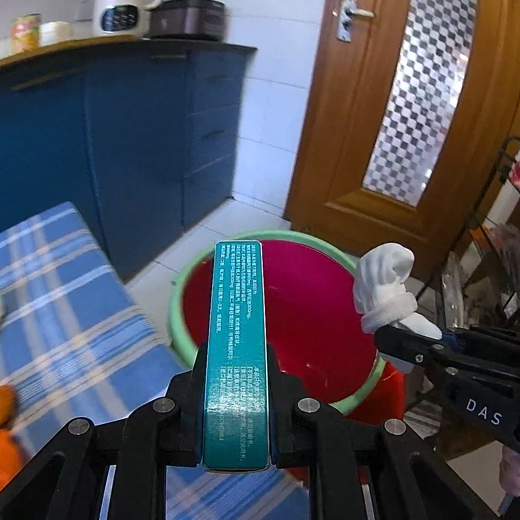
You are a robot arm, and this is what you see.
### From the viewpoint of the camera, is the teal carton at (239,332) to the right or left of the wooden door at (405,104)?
left

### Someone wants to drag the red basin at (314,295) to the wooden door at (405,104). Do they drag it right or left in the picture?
right

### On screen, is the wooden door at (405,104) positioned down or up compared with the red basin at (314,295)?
up

